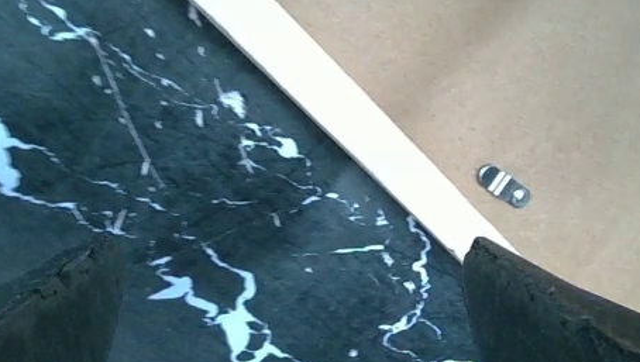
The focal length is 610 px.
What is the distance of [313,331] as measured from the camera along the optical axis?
0.212 m

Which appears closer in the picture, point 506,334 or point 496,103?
point 506,334

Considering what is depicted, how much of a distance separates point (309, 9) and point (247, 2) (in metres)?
0.022

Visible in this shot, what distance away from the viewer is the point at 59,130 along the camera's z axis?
16.7 centimetres

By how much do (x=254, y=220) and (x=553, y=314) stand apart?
0.110m

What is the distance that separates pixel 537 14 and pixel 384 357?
0.129 m

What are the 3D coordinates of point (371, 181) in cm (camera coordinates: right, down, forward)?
(1.7, 0.0, 19.9)

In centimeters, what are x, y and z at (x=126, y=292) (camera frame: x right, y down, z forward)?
(-6.0, 3.4, 18.7)

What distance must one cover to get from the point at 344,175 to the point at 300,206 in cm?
1.7

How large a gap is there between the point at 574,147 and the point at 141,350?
15.8 cm

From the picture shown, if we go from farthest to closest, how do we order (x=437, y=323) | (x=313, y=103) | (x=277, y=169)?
(x=437, y=323) → (x=277, y=169) → (x=313, y=103)

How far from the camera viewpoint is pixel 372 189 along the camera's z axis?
20.1 cm

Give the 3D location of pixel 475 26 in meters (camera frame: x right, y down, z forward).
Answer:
(0.046, -0.046, 0.182)

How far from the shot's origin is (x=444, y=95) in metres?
0.186

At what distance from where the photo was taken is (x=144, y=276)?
18.7 cm

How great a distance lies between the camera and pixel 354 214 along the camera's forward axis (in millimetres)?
202

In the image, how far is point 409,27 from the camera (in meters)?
0.176

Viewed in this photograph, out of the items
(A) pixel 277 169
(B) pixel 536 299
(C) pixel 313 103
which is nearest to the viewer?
(B) pixel 536 299

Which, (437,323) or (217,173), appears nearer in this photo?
(217,173)

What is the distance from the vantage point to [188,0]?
16.5cm

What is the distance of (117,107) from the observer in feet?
0.555

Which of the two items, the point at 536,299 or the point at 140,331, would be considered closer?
the point at 536,299

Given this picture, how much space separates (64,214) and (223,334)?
65mm
